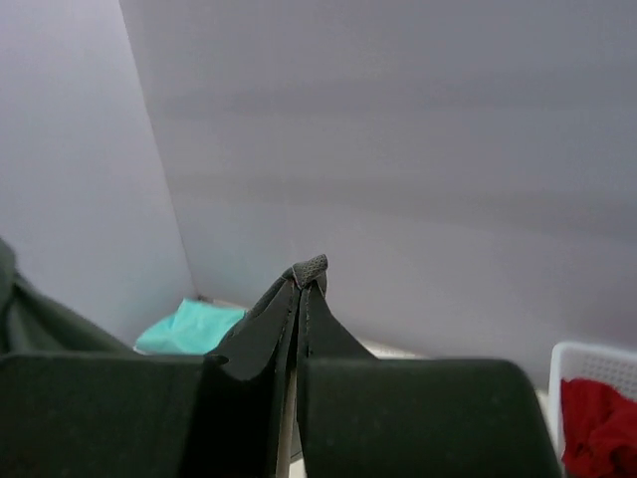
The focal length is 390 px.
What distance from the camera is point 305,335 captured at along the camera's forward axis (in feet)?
0.298

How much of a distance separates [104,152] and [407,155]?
68.6 cm

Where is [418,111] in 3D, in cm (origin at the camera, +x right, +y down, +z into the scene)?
(17.0, -22.9, 66.3)

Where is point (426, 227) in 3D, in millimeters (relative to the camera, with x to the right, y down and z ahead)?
(205, -33, 744)

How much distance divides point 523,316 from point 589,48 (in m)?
0.447

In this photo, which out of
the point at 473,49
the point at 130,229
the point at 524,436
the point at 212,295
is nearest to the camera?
the point at 524,436

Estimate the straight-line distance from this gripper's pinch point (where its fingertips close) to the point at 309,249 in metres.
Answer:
0.759

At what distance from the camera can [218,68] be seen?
82.6 cm

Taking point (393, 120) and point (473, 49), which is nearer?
point (473, 49)

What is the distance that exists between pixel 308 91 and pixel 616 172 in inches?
20.74

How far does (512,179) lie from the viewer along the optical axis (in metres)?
0.635

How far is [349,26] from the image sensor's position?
65.8 centimetres

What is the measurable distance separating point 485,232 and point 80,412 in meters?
0.735

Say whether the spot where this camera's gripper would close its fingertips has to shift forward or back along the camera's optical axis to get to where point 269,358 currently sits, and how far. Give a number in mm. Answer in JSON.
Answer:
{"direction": "back", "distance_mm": 74}

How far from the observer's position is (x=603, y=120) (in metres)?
0.545

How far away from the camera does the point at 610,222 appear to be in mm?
592

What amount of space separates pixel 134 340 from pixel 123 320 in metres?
0.071

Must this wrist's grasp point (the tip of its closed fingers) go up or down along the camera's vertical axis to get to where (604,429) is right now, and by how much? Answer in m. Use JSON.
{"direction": "down", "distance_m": 0.220}

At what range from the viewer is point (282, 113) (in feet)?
2.608

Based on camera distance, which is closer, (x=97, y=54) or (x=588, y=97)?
(x=588, y=97)

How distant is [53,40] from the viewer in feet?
2.542

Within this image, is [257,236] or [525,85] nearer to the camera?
[525,85]

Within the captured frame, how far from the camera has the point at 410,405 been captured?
0.031 metres

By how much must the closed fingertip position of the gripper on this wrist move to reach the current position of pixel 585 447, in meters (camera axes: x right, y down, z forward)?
(0.353, 0.246, 0.351)

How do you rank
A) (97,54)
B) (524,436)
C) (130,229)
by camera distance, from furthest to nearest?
(130,229), (97,54), (524,436)

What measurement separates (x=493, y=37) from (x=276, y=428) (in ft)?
2.166

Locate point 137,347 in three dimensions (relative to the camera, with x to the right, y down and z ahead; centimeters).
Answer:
(-44.7, 25.2, 95.7)
